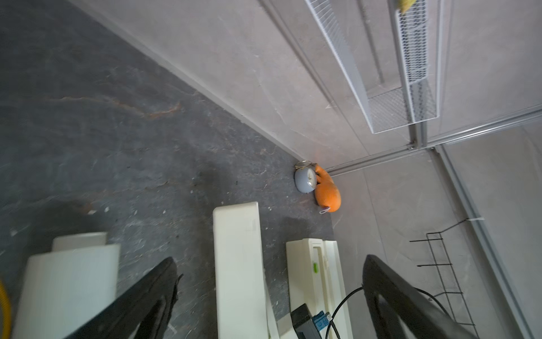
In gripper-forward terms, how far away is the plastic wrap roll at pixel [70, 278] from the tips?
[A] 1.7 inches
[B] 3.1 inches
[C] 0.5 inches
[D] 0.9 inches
[A] 1.7 inches

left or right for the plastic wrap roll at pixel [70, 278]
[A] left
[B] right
[A] left

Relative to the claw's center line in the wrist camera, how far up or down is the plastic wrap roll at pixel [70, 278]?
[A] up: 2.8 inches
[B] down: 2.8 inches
[B] down: 2.8 inches

